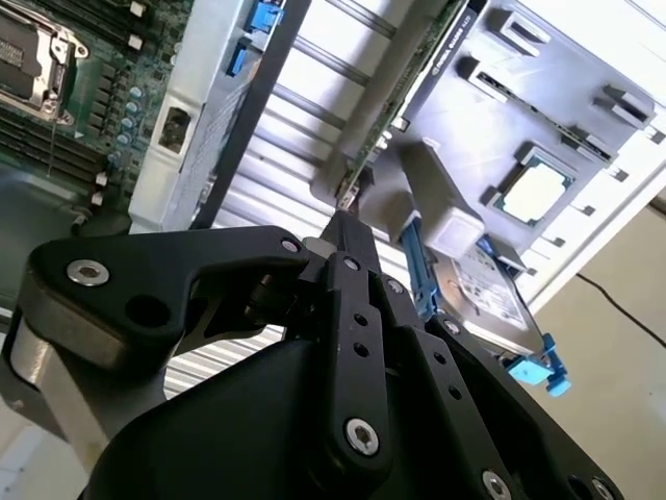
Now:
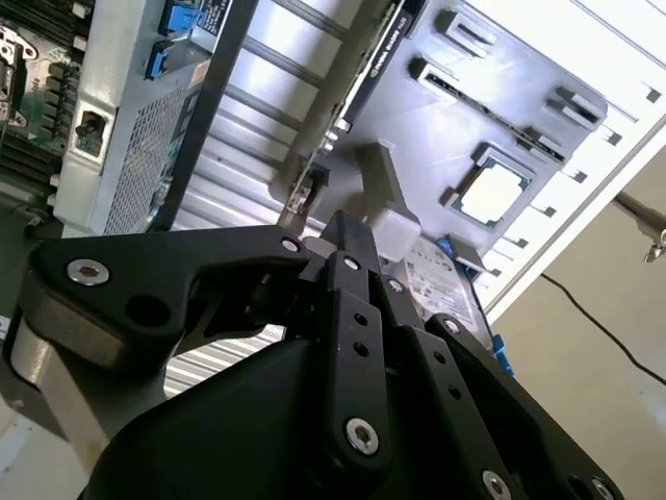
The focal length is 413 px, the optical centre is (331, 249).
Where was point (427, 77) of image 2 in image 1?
[478, 76]
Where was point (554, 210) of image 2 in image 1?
[593, 209]
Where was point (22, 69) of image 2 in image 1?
[73, 67]
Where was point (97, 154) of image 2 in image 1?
[178, 151]
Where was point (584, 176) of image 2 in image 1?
[625, 175]
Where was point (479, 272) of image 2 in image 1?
[520, 271]
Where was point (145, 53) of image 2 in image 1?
[230, 50]
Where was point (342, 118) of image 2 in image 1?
[401, 116]
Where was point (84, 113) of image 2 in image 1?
[171, 109]
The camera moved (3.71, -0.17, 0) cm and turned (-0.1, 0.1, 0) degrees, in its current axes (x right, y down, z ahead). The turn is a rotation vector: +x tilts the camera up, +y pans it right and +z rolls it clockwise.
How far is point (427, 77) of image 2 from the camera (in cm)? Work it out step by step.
Match in image 1: (478, 76)
Lens distortion: small
Without the rotation = (478, 76) rotated by (0.1, -0.1, 0) degrees = (477, 75)
Disparity in x = 477 - 427 = 50 px
Pixels from centre = 477 - 331 = 146 px
Depth = (focal length · move right - pixels from centre · move ahead) / disparity = (413 · 3.71 - 146 · 0) / 50 = (1532.23 - 0) / 50 = 1532.23 / 50 = 30.6 cm
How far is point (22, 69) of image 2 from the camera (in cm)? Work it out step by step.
Match in image 1: (73, 67)
Lens distortion: small
Without the rotation = (73, 67) rotated by (0.1, -0.1, 0) degrees = (72, 66)
Disparity in x = 72 - 22 = 50 px
Pixels from centre = 72 - 331 = -259 px
Depth = (focal length · move right - pixels from centre · move ahead) / disparity = (413 · 3.71 - (-259) · 0) / 50 = (1532.23 - 0) / 50 = 1532.23 / 50 = 30.6 cm
